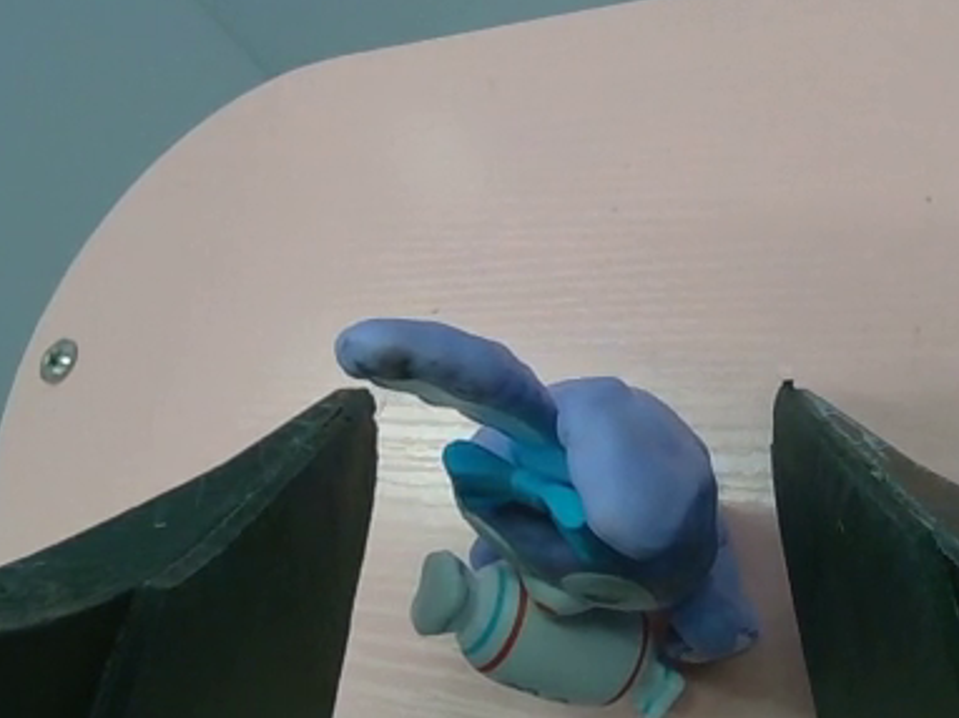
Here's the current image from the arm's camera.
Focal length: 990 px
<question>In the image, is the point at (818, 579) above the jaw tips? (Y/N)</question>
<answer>N</answer>
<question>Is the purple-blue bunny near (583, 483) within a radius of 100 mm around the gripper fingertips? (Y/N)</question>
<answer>Y</answer>
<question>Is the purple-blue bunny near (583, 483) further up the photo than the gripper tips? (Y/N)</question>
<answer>N</answer>
